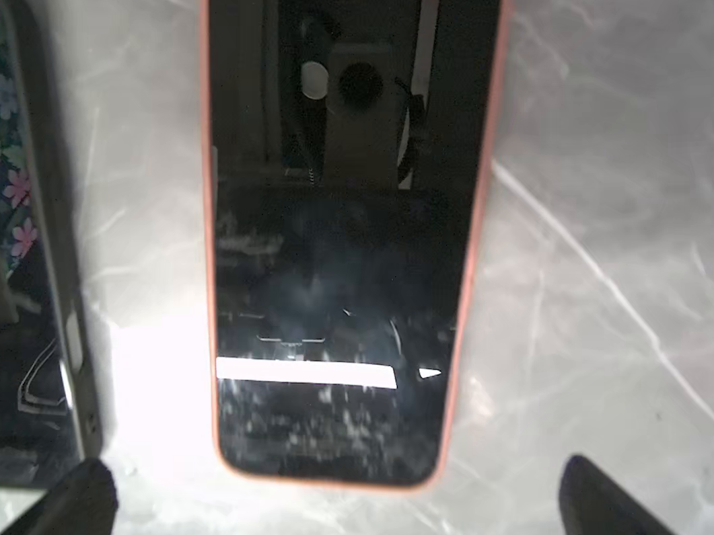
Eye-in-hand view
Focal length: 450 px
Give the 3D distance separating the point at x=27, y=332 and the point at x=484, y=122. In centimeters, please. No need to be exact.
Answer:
Approximately 14 centimeters.
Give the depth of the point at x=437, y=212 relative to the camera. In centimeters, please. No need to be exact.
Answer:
Approximately 12 centimeters.
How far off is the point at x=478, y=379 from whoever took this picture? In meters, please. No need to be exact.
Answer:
Approximately 0.15 meters.
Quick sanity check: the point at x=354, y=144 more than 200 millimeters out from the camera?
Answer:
Nope.
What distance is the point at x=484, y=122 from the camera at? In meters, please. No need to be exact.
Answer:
Approximately 0.11 meters.
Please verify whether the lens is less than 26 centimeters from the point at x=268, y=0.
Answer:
Yep.
